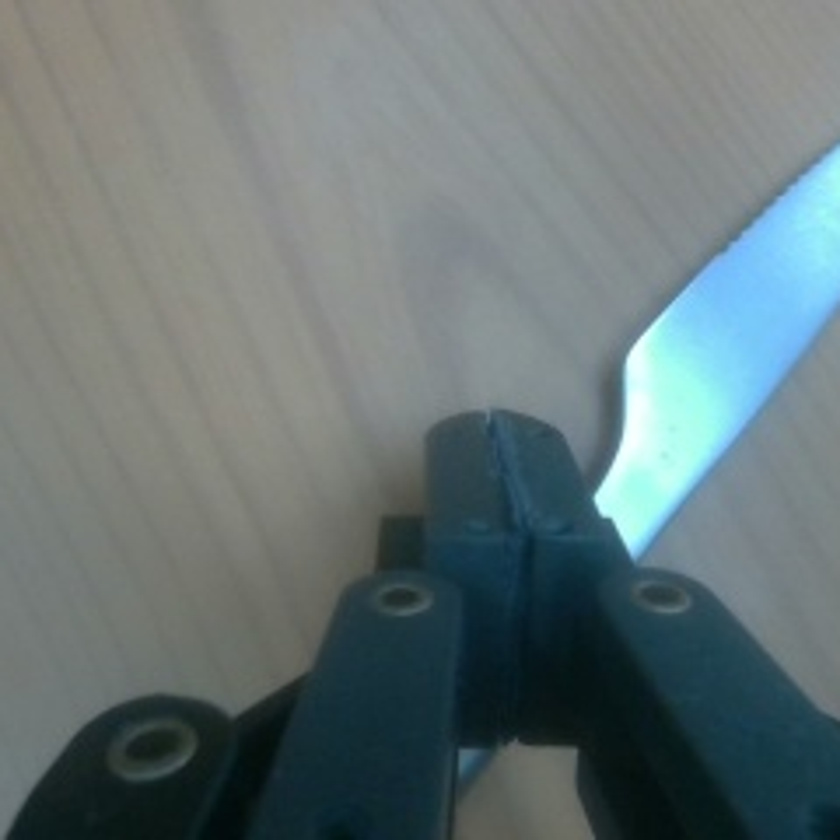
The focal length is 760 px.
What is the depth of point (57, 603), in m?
0.11
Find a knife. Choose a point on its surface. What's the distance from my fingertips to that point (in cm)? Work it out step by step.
Where the fingertips would meet: pixel (478, 463), depth ≈ 11.2 cm
Knife: pixel (803, 264), depth ≈ 13.0 cm
Ahead = object depth - fingertip depth = 13.0 - 11.2 = 1.8 cm
Right of the fingertips ≈ 5.7 cm
Down from the fingertips ≈ -3.3 cm
Straight-line distance = √(ahead² + right² + down²) = √(1.8² + 5.7² + (-3.3)²) = 6.8 cm
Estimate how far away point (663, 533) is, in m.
0.12
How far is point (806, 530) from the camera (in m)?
0.12
